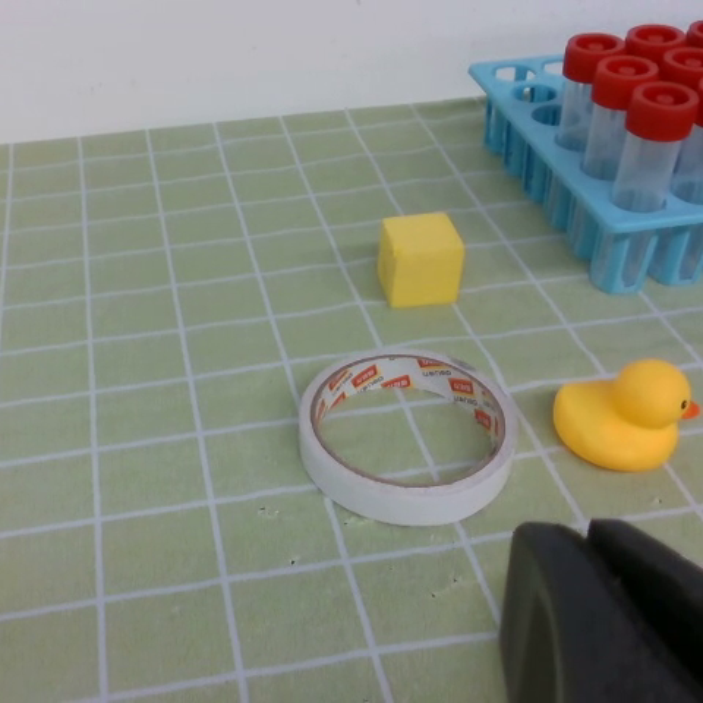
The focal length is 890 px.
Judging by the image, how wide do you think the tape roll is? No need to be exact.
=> Around 9 cm across.
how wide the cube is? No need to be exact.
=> 5 cm wide.
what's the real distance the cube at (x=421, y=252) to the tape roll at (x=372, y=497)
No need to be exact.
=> They're about 16 cm apart.
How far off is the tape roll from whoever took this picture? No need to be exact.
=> 38 cm.
